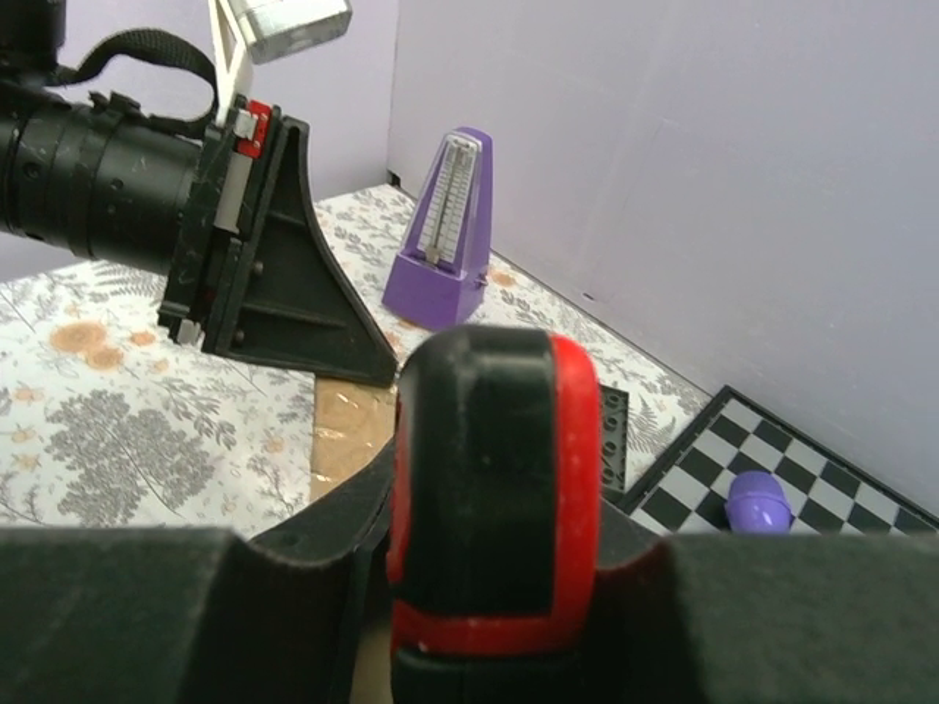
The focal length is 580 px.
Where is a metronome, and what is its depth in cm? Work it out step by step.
Location: (435, 286)
Endpoints: (421, 326), (491, 140)
Size in pixels = sqrt((491 - 421)^2 + (326 - 140)^2) = 199 px
Physical size ≈ 20.8 cm
Depth = focal length * physical size / size in pixels = 580 * 20.8 / 199 = 60.6 cm
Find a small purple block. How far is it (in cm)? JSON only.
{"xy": [757, 506], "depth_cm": 45.5}
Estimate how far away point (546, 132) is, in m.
0.701
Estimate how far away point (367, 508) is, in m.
0.088
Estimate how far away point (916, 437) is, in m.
0.544
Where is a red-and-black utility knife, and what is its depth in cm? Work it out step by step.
Location: (496, 424)
Endpoints: (392, 513), (597, 520)
Size in pixels = sqrt((597 - 392)^2 + (520 - 513)^2) = 205 px
Physical size ≈ 2.2 cm
Depth = focal length * physical size / size in pixels = 580 * 2.2 / 205 = 6.2 cm
